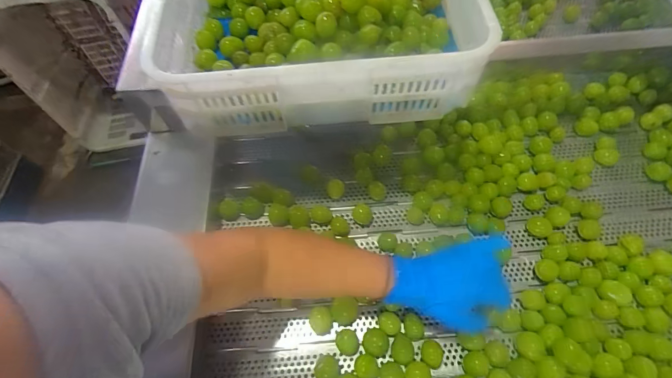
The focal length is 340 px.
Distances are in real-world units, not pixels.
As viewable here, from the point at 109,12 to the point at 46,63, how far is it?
0.760 meters

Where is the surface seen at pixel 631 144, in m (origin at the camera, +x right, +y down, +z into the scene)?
(0.531, -0.080, 0.617)

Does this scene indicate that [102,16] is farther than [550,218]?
Yes

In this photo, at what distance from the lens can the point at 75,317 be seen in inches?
7.25

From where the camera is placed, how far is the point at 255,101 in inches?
16.08

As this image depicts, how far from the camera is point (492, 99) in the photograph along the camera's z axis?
0.652 metres

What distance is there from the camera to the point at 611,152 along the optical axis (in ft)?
1.915

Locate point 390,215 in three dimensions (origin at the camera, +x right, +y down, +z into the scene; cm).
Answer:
(8.9, 4.4, 56.7)

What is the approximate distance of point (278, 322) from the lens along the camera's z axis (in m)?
0.494

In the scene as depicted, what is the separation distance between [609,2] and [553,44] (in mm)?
425

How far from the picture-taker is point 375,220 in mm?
560

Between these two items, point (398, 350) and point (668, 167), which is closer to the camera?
point (398, 350)

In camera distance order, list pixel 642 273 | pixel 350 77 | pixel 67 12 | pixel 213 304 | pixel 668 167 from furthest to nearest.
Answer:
pixel 67 12 > pixel 668 167 > pixel 642 273 > pixel 350 77 > pixel 213 304

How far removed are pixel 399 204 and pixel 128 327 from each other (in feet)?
1.429

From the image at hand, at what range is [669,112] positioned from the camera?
613 mm

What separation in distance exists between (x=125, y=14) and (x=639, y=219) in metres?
1.428

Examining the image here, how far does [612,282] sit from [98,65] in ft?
6.494

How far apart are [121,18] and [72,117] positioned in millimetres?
612

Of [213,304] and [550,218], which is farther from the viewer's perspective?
[550,218]

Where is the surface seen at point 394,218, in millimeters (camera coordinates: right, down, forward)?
(96, 49, 563)

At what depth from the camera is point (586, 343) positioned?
1.466 feet

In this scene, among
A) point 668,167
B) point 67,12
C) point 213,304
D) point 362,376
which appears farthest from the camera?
point 67,12

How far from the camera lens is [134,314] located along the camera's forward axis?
0.714ft
